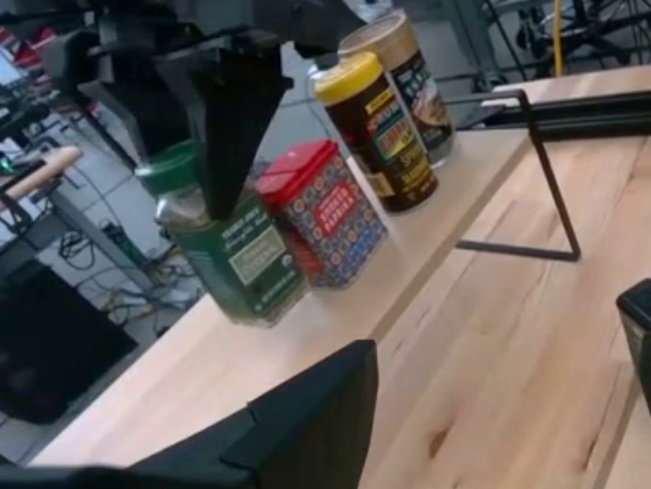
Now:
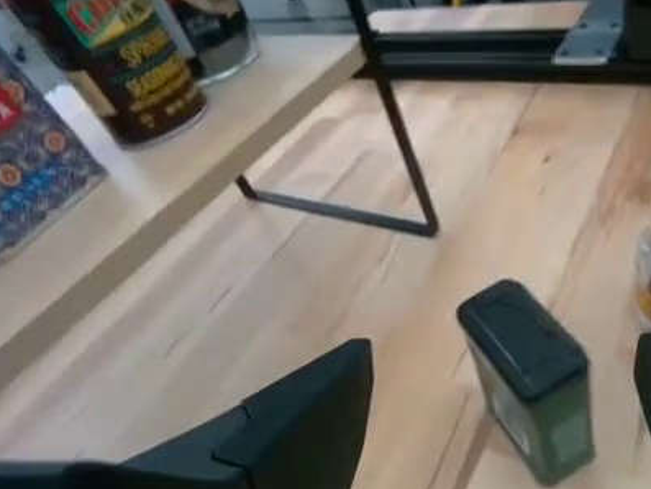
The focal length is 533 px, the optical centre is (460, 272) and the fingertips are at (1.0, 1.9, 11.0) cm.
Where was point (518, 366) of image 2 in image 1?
out of view
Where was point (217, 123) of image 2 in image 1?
[449, 195]
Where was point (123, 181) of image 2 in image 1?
[393, 234]
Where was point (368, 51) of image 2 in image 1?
[534, 138]
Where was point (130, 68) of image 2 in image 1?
[405, 167]
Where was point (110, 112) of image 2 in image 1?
[390, 194]
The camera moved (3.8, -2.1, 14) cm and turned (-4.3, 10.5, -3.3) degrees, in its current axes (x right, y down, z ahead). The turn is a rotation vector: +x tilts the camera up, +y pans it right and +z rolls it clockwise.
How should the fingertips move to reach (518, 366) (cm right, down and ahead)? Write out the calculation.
Match in image 1: out of view, so can't triangulate
Depth by eye ≈ 20.0 cm
Right of the camera = (x − centre x) × depth ÷ focal length = (518 − 460) × 20.0 ÷ 533 = 2.2 cm
Down from the camera = (y − centre y) × depth ÷ focal length = (366 − 272) × 20.0 ÷ 533 = 3.5 cm
From the fingertips = (right, down, depth) − fingertips = (2.2, 3.5, 20.0) − (1.0, 1.9, 11.0) = (1.2, 1.6, 9.0) cm
Between the fingers? no
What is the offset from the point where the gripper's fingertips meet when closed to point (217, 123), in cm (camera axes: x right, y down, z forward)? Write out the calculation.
Match in image 1: (449, 195)
Lens distortion: small
With the camera's turn undone = (449, 195) rotated by (4.3, -10.5, 3.3) degrees = (355, 148)
Disparity in x = 355 − 217 = 138 px
Pixels from centre = 355 − 460 = -105 px
Depth = (focal length × move right − pixels from centre × move ahead) ÷ disparity = (533 × 3.8 − (-105) × 14) ÷ 138 = (2025.4 − (-1470)) ÷ 138 = 3495.4 ÷ 138 = 25.3 cm
Right of the camera ≈ -11.7 cm
Down from the camera ≈ -7.2 cm
From the fingertips = (right, down, depth) − fingertips = (-11.7, -7.2, 25.3) − (1.0, 1.9, 11.0) = (-12.7, -9.1, 14.3) cm
Between the fingers? no
